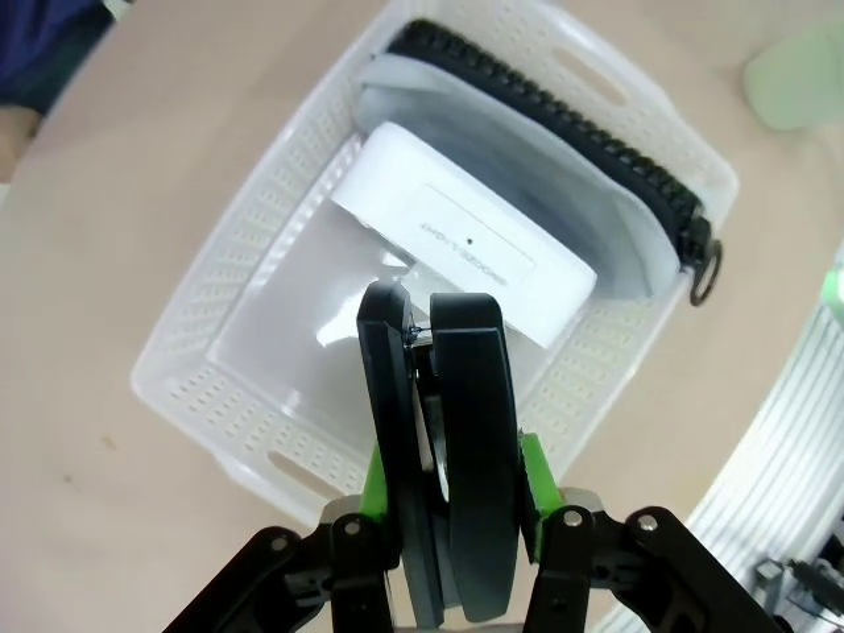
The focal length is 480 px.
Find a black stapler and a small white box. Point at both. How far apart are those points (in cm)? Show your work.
Black stapler: pixel (438, 434), depth ≈ 12.7 cm
Small white box: pixel (464, 251), depth ≈ 21.9 cm
Gap in the image plane ≈ 6.5 cm
Depth gap = 21.9 − 12.7 = 9.2 cm
Distance = √(gap in the image plane² + depth gap²) = √(6.5² + 9.2²) = 11.3 cm
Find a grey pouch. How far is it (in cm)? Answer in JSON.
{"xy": [602, 216], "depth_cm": 21.7}
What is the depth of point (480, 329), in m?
0.116
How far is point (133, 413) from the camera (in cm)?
28.2
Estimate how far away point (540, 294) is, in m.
0.224
